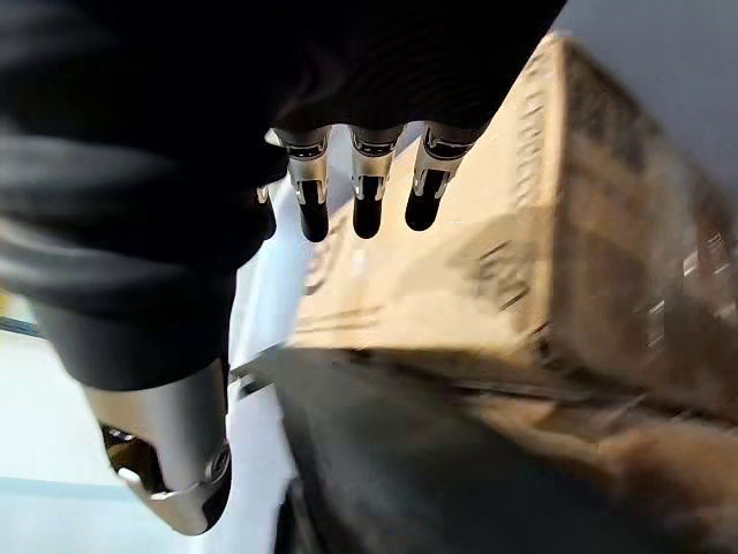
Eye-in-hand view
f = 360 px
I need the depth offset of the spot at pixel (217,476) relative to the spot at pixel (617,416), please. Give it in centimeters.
-4.6 cm
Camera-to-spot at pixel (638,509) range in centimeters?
11.4 cm
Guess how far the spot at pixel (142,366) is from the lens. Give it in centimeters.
6.4 cm
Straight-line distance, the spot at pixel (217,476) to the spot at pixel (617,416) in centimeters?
14.0 cm
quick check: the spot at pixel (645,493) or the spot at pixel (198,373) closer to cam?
The spot at pixel (198,373)
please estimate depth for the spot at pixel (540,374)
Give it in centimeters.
13.4 cm
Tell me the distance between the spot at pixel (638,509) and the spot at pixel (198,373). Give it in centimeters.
13.8 cm
